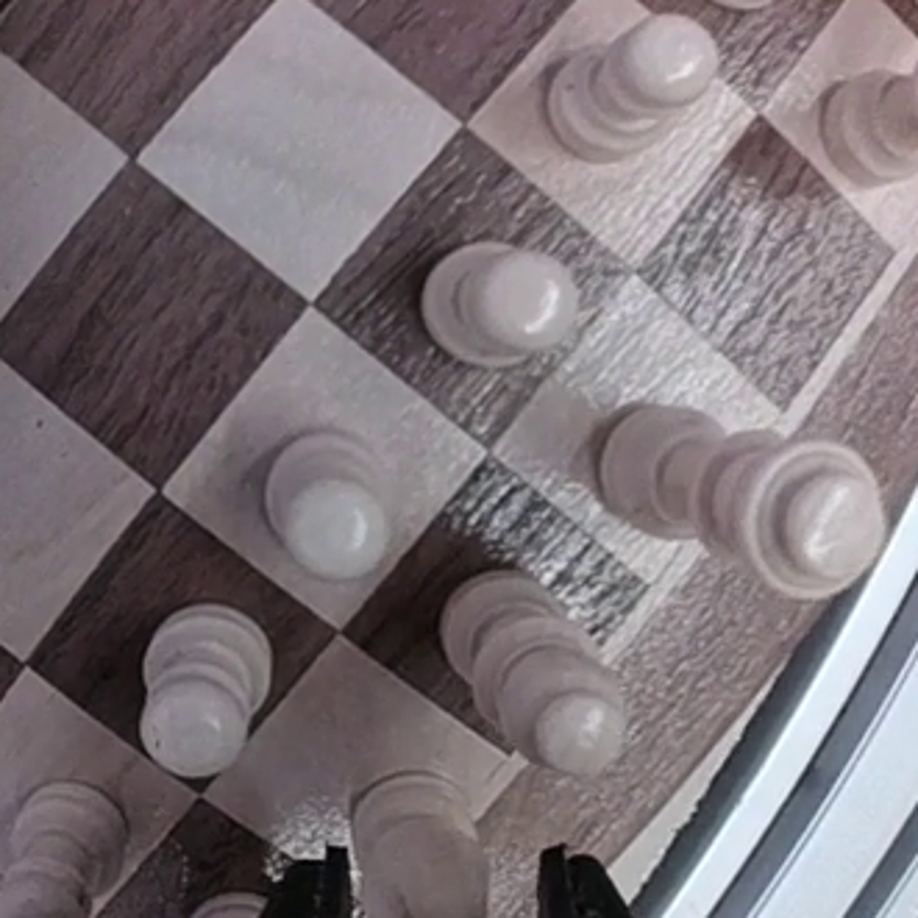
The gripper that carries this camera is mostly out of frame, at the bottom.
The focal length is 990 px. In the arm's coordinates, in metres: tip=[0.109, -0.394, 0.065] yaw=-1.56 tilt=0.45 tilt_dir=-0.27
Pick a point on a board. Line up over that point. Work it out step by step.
Board: pixel (29, 115)
Where the gripper would land: (430, 850)
Gap right in the image ≈ -0.048 m
Gap up in the image ≈ 0.090 m
Image right, in the arm's axes = (cos(yaw), sin(yaw)) = (cos(-1.56), sin(-1.56)) = (0.011, -1.000)
Image up, in the arm's axes = (-sin(yaw), cos(yaw)) = (1.000, 0.011)
Move = gap right × image right + gap up × image up = -0.048 × (0.011, -1.000) + 0.090 × (1.000, 0.011) = (0.089, 0.049) m
Goal = tip + move = (0.109, -0.394) + (0.089, 0.049) = (0.198, -0.345) m
Length of the move = √(0.089² + 0.049²) = 0.102 m
Lined up before moving (within 0.02 m)? 0.102 ≥ 0.02, so no
